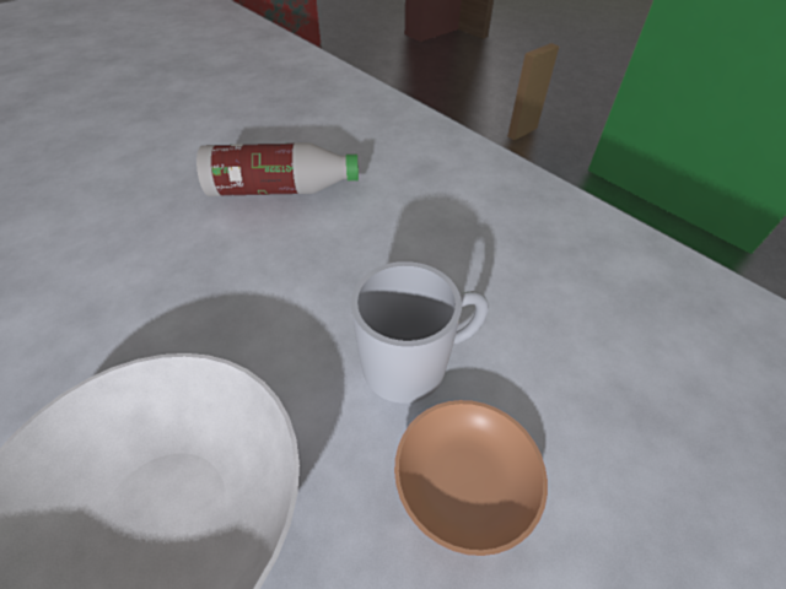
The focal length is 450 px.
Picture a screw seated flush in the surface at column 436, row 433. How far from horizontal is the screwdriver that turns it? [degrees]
53
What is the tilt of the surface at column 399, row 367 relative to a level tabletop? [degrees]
88
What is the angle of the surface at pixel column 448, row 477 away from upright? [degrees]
90
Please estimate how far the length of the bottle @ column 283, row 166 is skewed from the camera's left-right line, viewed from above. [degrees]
3
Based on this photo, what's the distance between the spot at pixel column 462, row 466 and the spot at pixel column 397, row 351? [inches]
3.9
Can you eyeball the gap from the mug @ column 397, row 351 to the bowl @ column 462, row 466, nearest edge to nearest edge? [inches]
0.6
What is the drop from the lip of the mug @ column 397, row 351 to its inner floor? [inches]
3.2
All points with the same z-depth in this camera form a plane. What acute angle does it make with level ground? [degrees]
41
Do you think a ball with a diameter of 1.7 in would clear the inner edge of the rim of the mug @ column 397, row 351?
yes
